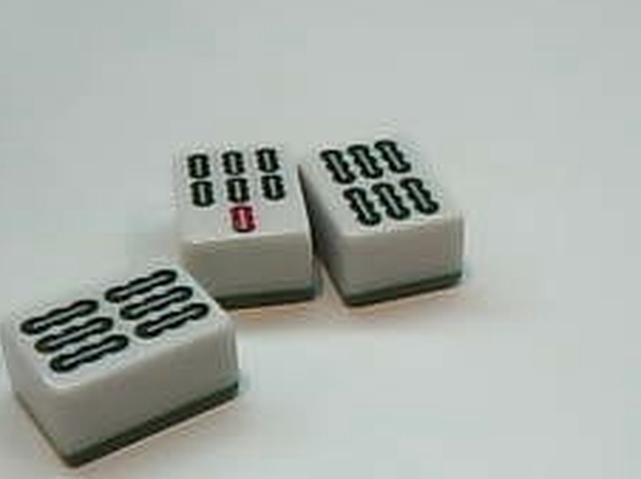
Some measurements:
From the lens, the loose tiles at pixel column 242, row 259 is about 32.0 cm away.
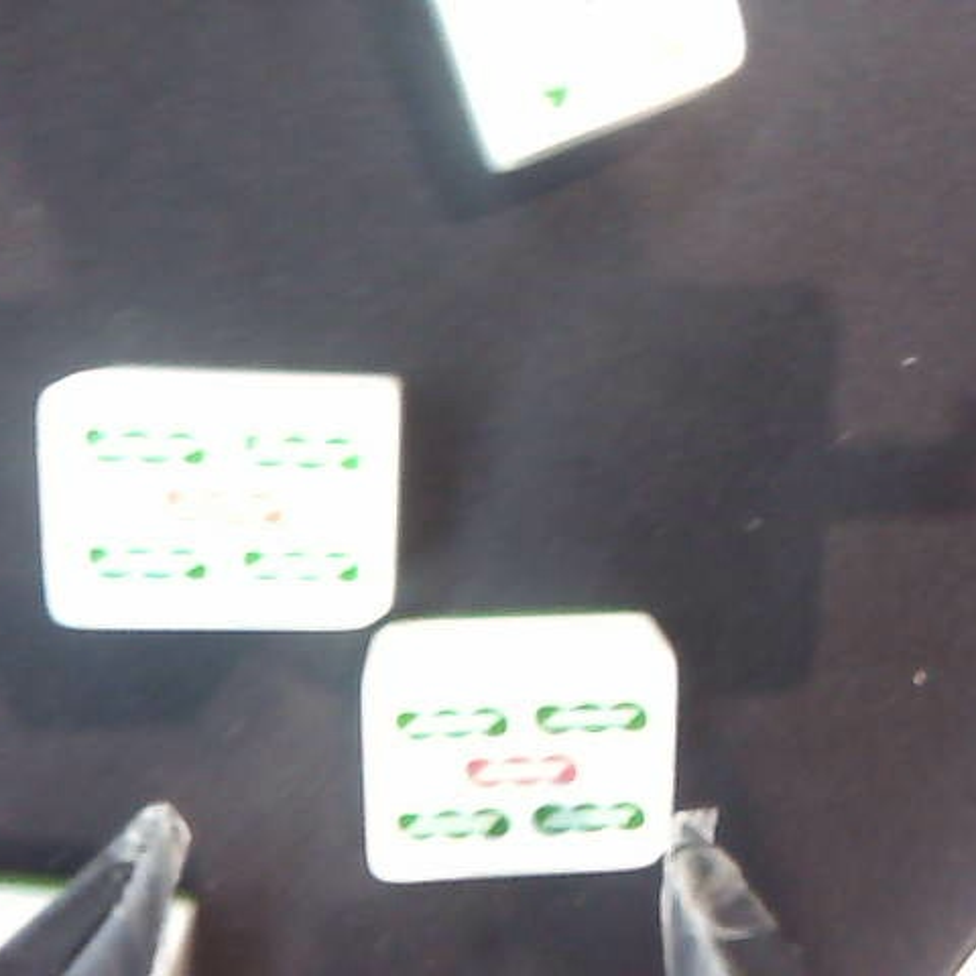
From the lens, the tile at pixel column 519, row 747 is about 13.3 cm away.
